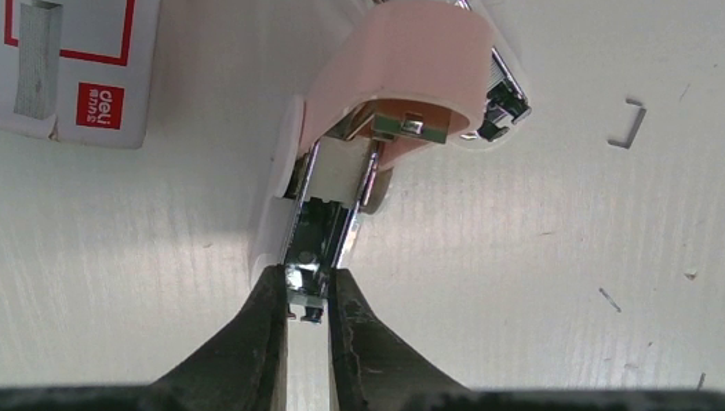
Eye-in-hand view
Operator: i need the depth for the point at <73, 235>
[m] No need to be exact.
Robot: about 0.16 meters
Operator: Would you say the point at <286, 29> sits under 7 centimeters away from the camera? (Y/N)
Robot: N
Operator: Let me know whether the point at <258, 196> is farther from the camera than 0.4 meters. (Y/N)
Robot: N
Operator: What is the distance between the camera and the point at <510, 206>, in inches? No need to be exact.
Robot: about 7 inches
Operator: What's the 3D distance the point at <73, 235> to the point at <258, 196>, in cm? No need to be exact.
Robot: about 5 centimeters
